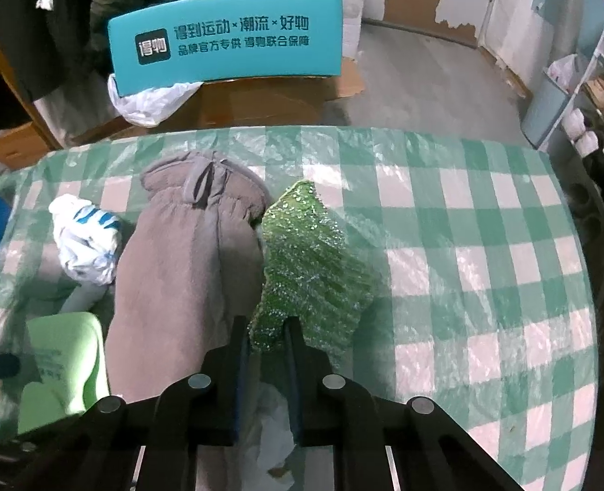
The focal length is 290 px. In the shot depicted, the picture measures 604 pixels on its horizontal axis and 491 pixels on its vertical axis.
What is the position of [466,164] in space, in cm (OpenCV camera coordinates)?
(15.2, -7.3, 23.1)

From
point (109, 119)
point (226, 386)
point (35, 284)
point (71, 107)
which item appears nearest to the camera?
point (226, 386)

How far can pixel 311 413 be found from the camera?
2.73 inches

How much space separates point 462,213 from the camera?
8.72 inches

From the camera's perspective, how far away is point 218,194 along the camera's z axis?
0.554 feet

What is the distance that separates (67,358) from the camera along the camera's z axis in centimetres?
12.9

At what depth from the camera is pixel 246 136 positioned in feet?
0.752

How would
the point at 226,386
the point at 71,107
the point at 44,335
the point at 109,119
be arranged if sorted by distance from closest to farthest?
the point at 226,386 → the point at 44,335 → the point at 71,107 → the point at 109,119

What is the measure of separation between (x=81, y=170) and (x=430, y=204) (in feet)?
1.052

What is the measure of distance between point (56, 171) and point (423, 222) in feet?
1.148

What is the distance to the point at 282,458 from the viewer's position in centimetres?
13.2

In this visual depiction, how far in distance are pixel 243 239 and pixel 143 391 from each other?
0.106m

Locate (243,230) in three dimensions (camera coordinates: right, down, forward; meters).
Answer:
(-0.035, -0.009, 0.173)

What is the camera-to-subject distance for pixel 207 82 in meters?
0.371

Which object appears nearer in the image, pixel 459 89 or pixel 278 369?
pixel 278 369

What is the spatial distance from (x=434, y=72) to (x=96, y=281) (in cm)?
130.3

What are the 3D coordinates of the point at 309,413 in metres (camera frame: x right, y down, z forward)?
(0.003, 0.045, 0.069)

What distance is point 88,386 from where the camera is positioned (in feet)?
0.414

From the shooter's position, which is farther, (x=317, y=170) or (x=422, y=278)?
(x=317, y=170)

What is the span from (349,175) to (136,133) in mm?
551

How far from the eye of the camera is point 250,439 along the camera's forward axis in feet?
0.417

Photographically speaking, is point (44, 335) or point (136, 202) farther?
point (136, 202)

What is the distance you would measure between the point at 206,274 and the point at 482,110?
1.176m
